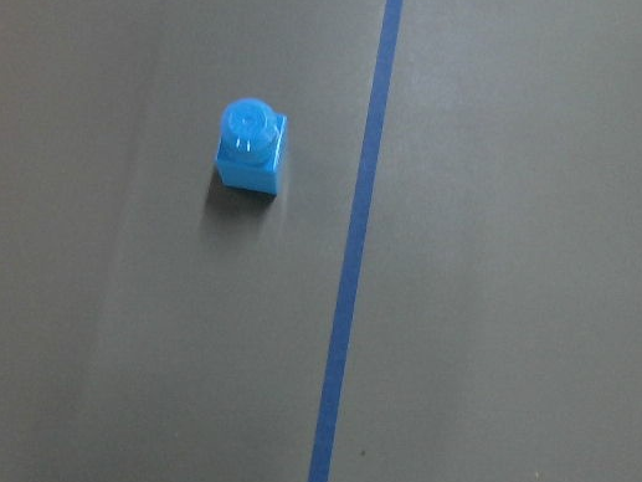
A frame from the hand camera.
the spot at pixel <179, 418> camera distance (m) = 0.295
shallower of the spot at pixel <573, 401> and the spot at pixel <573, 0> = spot at pixel <573, 401>
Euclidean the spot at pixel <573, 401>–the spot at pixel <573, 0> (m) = 0.247
